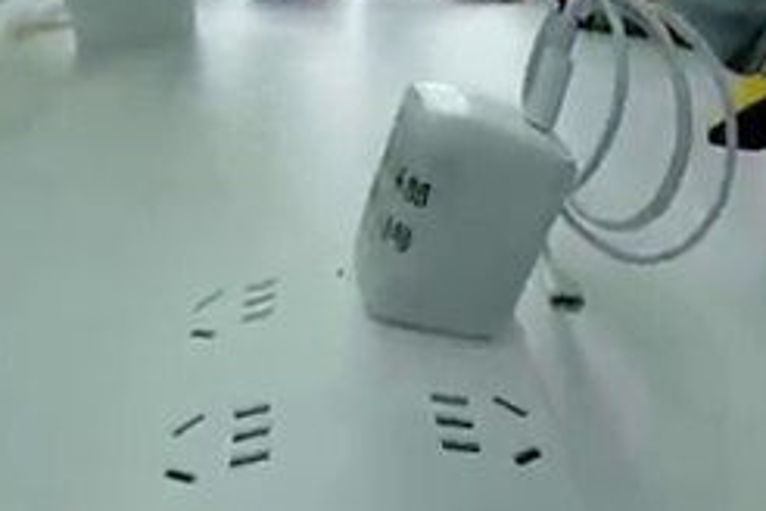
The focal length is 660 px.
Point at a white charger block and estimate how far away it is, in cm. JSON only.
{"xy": [468, 194], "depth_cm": 13.2}
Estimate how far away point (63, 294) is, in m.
0.220
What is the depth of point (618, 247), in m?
0.235
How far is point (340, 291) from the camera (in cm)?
16.5
